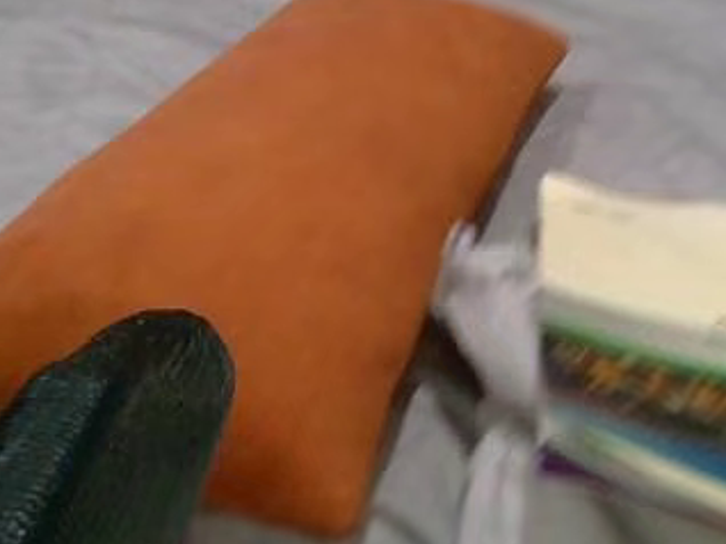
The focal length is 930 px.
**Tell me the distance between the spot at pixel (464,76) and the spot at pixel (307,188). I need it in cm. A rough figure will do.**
18 cm

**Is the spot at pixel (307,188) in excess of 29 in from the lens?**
No

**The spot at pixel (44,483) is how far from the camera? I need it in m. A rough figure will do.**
0.07 m

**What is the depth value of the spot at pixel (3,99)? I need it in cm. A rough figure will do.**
80 cm

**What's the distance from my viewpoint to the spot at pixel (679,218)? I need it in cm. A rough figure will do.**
55 cm

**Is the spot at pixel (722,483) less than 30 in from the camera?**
Yes

